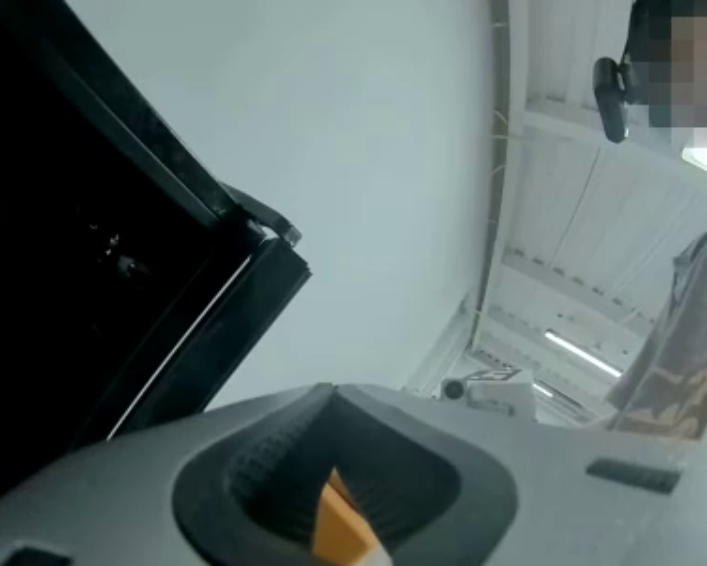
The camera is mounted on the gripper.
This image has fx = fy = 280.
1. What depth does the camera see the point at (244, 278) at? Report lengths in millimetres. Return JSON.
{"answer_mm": 213}
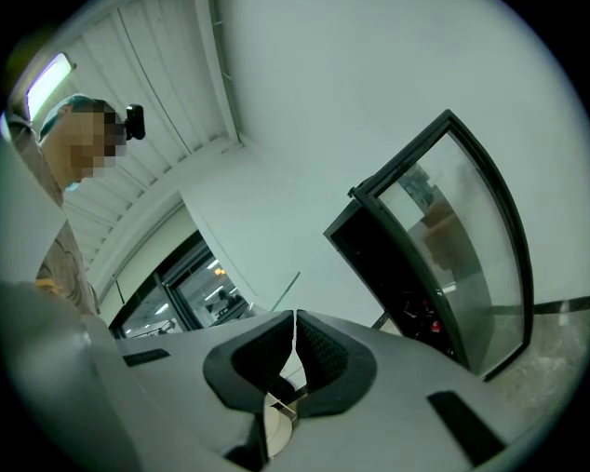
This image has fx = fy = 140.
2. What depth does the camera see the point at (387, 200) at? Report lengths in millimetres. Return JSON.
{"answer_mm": 304}
